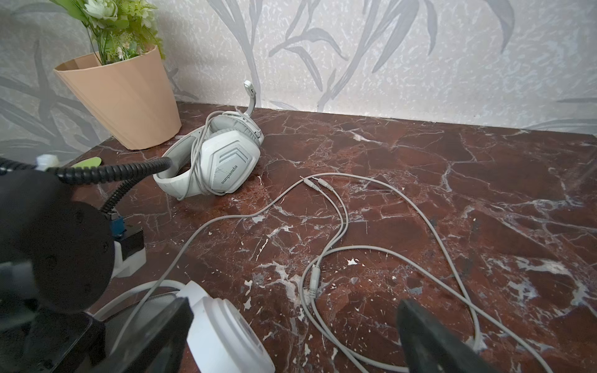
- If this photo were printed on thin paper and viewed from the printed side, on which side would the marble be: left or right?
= right
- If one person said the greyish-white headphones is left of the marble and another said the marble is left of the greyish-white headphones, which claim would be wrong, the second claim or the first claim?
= the second claim
